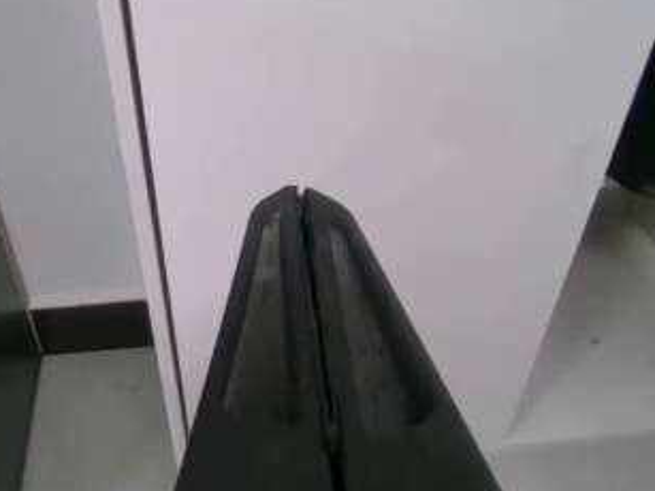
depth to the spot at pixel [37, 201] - 0.693 meters
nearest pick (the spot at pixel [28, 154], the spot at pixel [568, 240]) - the spot at pixel [568, 240]
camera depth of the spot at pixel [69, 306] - 0.782 meters
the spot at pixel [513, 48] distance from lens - 0.360 meters
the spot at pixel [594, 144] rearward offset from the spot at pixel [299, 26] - 0.082 meters
